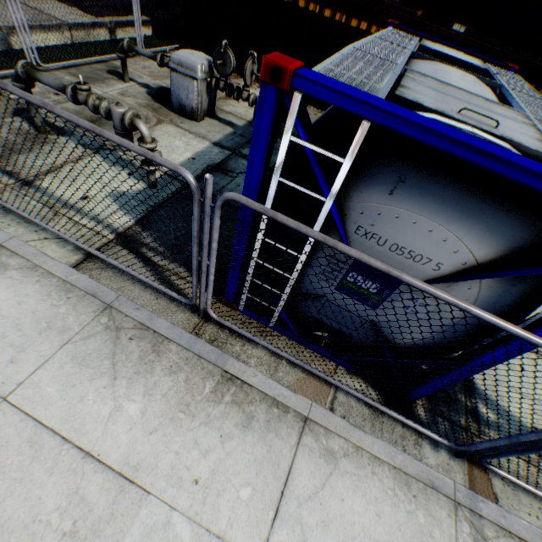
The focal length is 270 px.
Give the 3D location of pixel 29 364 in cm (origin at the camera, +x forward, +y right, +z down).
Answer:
(300, -267, 104)

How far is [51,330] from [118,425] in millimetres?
1454

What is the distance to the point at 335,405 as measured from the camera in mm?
3471

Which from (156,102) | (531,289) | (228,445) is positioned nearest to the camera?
(531,289)

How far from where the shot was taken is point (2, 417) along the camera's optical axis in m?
2.66

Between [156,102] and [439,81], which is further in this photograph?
[156,102]

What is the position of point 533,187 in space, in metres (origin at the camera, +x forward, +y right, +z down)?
(1.65, 1.60, -0.51)

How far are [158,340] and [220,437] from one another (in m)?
1.39

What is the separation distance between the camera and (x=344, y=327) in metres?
3.32

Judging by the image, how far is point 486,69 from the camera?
4.83 meters

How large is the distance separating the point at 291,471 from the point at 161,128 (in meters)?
7.59

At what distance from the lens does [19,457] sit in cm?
252

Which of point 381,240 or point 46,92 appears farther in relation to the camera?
point 46,92

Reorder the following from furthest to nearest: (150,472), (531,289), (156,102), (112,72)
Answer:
(112,72) → (156,102) → (150,472) → (531,289)

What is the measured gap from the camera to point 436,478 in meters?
3.19

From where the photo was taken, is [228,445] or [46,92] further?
[46,92]

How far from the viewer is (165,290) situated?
3.75 meters

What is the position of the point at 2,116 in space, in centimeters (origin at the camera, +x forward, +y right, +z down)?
(570, -563, -325)

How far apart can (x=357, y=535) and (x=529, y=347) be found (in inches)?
96.1

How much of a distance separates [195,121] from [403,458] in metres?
8.48

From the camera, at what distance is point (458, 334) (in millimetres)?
2783

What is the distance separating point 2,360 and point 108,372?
1.09 m

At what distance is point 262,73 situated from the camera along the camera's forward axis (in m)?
1.83
